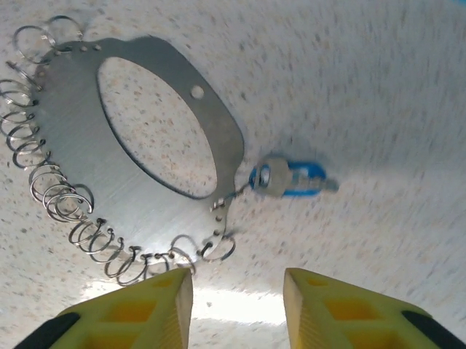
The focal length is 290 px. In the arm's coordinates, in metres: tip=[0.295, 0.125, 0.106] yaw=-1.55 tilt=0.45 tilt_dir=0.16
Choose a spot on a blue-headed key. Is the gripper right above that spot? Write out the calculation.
Blue-headed key: pixel (287, 178)
Spot straight below the gripper: (248, 227)
Error right in the image: about 0.027 m
Error up in the image: about 0.031 m
Image right, in the arm's axes = (cos(yaw), sin(yaw)) = (cos(-1.55), sin(-1.55)) = (0.021, -1.000)
Image up, in the arm's axes = (-sin(yaw), cos(yaw)) = (1.000, 0.021)
Move = error right * image right + error up * image up = 0.027 * (0.021, -1.000) + 0.031 * (1.000, 0.021) = (0.032, -0.026) m
Target = tip + move = (0.295, 0.125) + (0.032, -0.026) = (0.327, 0.099) m
Length of the move = sqrt(0.032^2 + (-0.026)^2) = 0.041 m
Lined up (within 0.02 m)? 0.041 >= 0.02, so no
